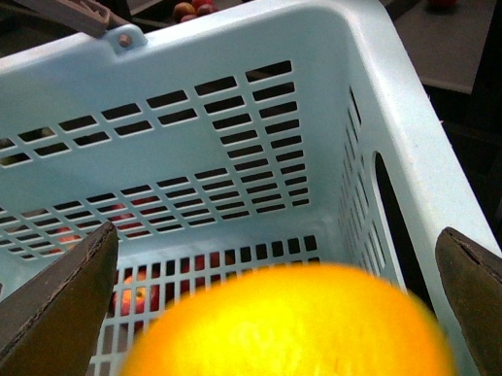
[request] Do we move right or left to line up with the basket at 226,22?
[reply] left
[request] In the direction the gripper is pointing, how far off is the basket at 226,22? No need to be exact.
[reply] 0.13 meters
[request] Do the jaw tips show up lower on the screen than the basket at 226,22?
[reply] yes
